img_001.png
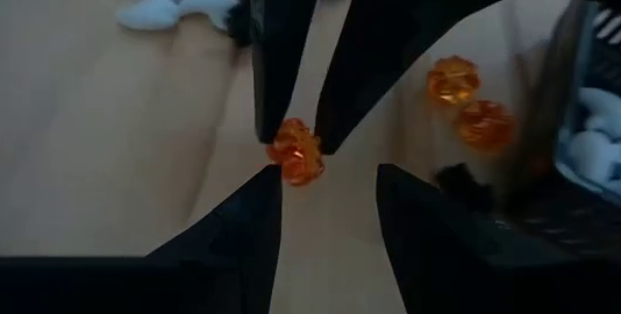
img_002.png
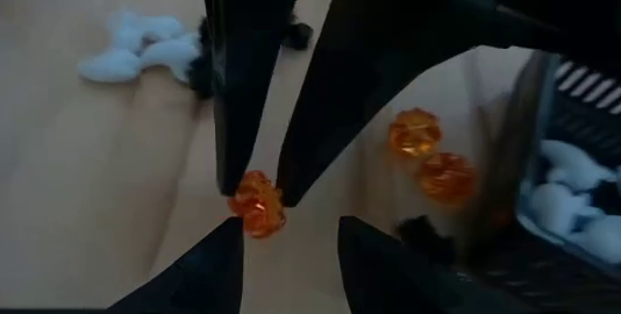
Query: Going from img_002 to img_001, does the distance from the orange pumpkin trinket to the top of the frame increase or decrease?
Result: decrease
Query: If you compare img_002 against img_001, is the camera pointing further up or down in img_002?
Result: up
